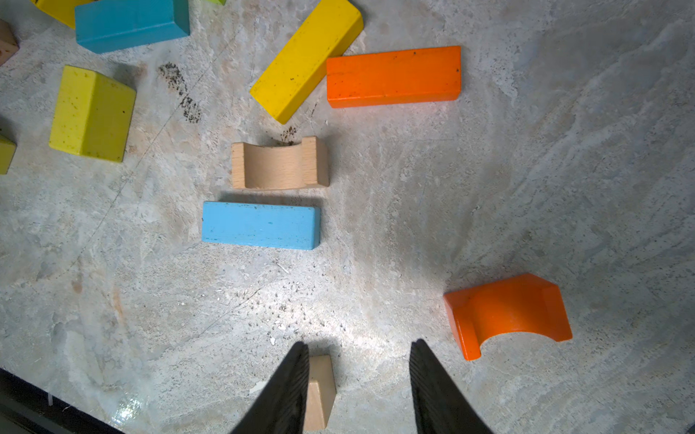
- In comparison with the orange arch at pixel <508, 312>, is the yellow bar at pixel <306, 60> positioned left or right in the photo?
= left
- can you tell me if the yellow bar at pixel <306, 60> is down or up from the orange arch at pixel <508, 312> in the picture?
= up
